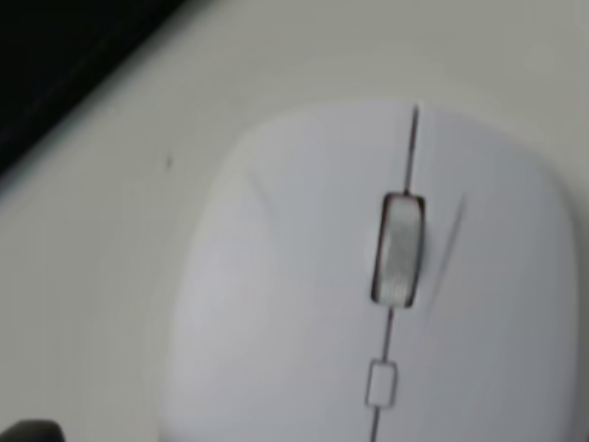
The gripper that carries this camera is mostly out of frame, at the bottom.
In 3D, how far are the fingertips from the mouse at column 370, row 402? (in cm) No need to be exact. approx 3 centimetres
